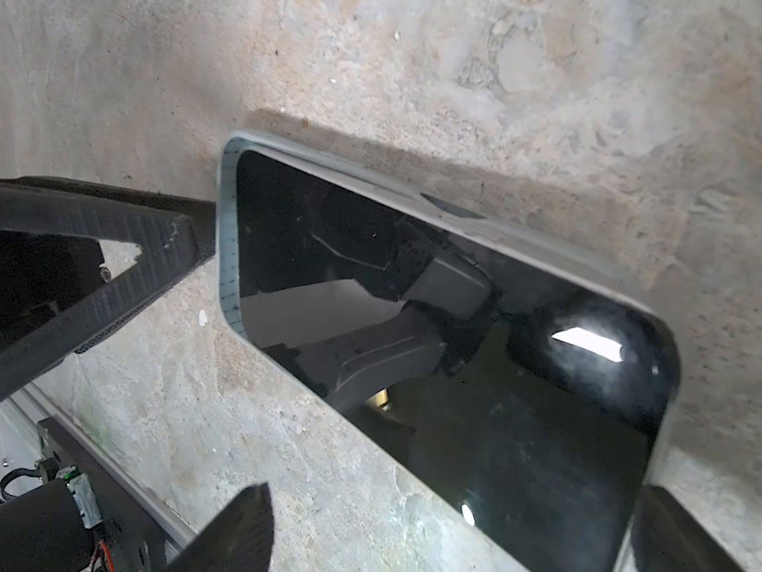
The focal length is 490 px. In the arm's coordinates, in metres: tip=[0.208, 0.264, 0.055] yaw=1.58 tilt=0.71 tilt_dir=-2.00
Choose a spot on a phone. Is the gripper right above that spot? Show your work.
Phone: pixel (474, 340)
Spot straight below the gripper: (511, 444)
Error right in the image ≈ -0.010 m
Error up in the image ≈ 0.022 m
Image right, in the arm's axes = (cos(yaw), sin(yaw)) = (cos(1.58), sin(1.58)) = (-0.009, 1.000)
Image up, in the arm's axes = (-sin(yaw), cos(yaw)) = (-1.000, -0.009)
Move = error right * image right + error up * image up = -0.010 * (-0.009, 1.000) + 0.022 * (-1.000, -0.009) = (-0.022, -0.010) m
Goal = tip + move = (0.208, 0.264) + (-0.022, -0.010) = (0.186, 0.254) m
Length of the move = sqrt((-0.022)^2 + (-0.010)^2) = 0.024 m
Lined up (within 0.02 m)? 0.024 >= 0.02, so no
